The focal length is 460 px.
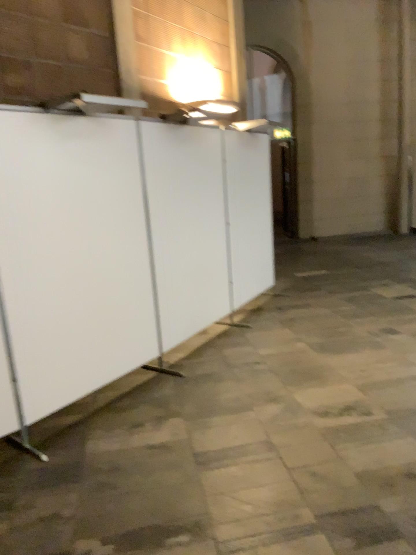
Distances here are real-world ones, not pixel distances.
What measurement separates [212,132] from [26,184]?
7.03 feet

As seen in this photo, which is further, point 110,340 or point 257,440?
point 110,340

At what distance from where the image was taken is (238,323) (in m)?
4.75

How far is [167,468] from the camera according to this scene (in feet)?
8.13

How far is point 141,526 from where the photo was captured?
207 cm

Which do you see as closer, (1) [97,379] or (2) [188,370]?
(1) [97,379]

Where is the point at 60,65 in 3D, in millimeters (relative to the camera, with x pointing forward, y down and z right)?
(3148, -1429, -1005)

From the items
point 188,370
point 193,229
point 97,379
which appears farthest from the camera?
point 193,229

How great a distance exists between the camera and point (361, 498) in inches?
84.6

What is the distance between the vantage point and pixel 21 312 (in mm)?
2688

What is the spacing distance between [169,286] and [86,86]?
1.62 m

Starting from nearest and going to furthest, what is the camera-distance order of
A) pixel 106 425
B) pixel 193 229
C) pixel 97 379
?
pixel 106 425
pixel 97 379
pixel 193 229

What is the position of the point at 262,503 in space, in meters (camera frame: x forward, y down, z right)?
(2.17, 1.06, 0.25)

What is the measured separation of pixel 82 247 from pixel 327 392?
6.28 feet

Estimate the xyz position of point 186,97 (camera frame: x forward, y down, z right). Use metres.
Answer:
(4.39, -1.68, -0.21)

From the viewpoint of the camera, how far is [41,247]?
9.09 feet

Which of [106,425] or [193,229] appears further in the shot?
[193,229]

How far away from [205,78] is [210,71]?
172 mm

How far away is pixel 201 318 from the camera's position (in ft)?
14.1

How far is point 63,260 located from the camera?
2.91 metres

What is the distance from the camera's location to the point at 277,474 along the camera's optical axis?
2.36 m

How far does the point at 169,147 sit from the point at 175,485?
8.25ft

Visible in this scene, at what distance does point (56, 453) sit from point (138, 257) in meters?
1.44
